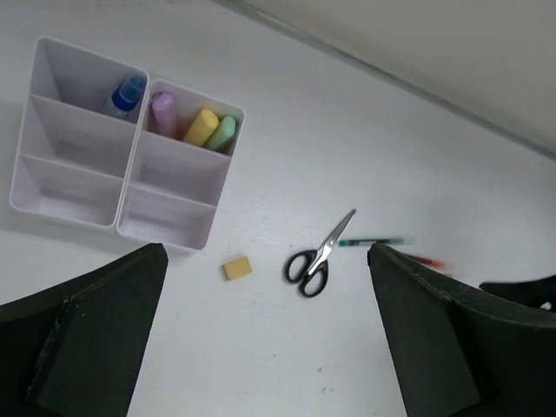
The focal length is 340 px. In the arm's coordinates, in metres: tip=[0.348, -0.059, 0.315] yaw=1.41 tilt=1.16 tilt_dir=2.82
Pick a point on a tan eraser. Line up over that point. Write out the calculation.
Tan eraser: at (238, 268)
Where the gripper would land: (191, 280)
Error right in the image ≈ 0.058 m
Error up in the image ≈ 0.015 m
Image right, in the arm's axes = (cos(yaw), sin(yaw)) = (cos(1.41), sin(1.41)) = (0.160, 0.987)
Image up, in the arm's axes = (-sin(yaw), cos(yaw)) = (-0.987, 0.160)
Move = error right · image right + error up · image up = 0.058 · (0.160, 0.987) + 0.015 · (-0.987, 0.160) = (-0.006, 0.060) m
Target = tip + move = (0.348, -0.059) + (-0.006, 0.060) = (0.342, 0.001) m
Distance to move = √((-0.006)² + 0.060²) = 0.060 m
Lined up already (within 0.02 m)? 0.060 ≥ 0.02, so no
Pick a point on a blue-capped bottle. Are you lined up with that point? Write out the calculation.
Blue-capped bottle: at (124, 99)
Where the gripper would land: (191, 280)
Error right in the image ≈ -0.086 m
Error up in the image ≈ 0.168 m
Image right, in the arm's axes = (cos(yaw), sin(yaw)) = (cos(1.41), sin(1.41)) = (0.160, 0.987)
Image up, in the arm's axes = (-sin(yaw), cos(yaw)) = (-0.987, 0.160)
Move = error right · image right + error up · image up = -0.086 · (0.160, 0.987) + 0.168 · (-0.987, 0.160) = (-0.180, -0.058) m
Target = tip + move = (0.348, -0.059) + (-0.180, -0.058) = (0.168, -0.117) m
Distance to move = √((-0.180)² + (-0.058)²) = 0.189 m
Lined up (within 0.02 m)? 0.189 ≥ 0.02, so no
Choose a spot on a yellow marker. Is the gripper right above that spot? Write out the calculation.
Yellow marker: at (205, 123)
Where the gripper would land: (191, 280)
Error right in the image ≈ -0.007 m, ignoring height (the point only appears right of the landing spot because of the viewpoint)
Error up in the image ≈ 0.154 m
Image right, in the arm's axes = (cos(yaw), sin(yaw)) = (cos(1.41), sin(1.41)) = (0.160, 0.987)
Image up, in the arm's axes = (-sin(yaw), cos(yaw)) = (-0.987, 0.160)
Move = error right · image right + error up · image up = -0.007 · (0.160, 0.987) + 0.154 · (-0.987, 0.160) = (-0.153, 0.018) m
Target = tip + move = (0.348, -0.059) + (-0.153, 0.018) = (0.195, -0.041) m
Distance to move = √((-0.153)² + 0.018²) = 0.154 m
Lined up (within 0.02 m)? 0.154 ≥ 0.02, so no
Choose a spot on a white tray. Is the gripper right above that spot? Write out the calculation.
White tray: at (165, 177)
Where the gripper would land: (191, 280)
Error right in the image ≈ -0.041 m
Error up in the image ≈ 0.125 m
Image right, in the arm's axes = (cos(yaw), sin(yaw)) = (cos(1.41), sin(1.41)) = (0.160, 0.987)
Image up, in the arm's axes = (-sin(yaw), cos(yaw)) = (-0.987, 0.160)
Move = error right · image right + error up · image up = -0.041 · (0.160, 0.987) + 0.125 · (-0.987, 0.160) = (-0.130, -0.020) m
Target = tip + move = (0.348, -0.059) + (-0.130, -0.020) = (0.218, -0.079) m
Distance to move = √((-0.130)² + (-0.020)²) = 0.132 m
Lined up (within 0.02 m)? 0.132 ≥ 0.02, so no
